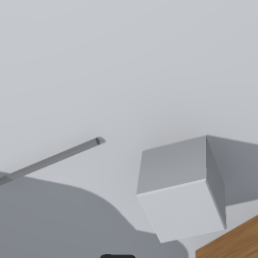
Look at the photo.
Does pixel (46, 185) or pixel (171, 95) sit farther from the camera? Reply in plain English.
I'd go with pixel (46, 185).
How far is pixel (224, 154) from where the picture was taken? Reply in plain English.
Pixel (224, 154) sits about 24.9 centimetres away.
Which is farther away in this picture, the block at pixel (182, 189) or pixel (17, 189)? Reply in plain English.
Pixel (17, 189), it's more distant.
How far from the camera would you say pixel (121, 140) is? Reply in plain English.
The camera is 25.0 centimetres from pixel (121, 140).
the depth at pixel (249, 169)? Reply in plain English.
Roughly 25.2 centimetres from the viewpoint.
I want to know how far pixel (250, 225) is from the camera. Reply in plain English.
26.6 centimetres from the camera.
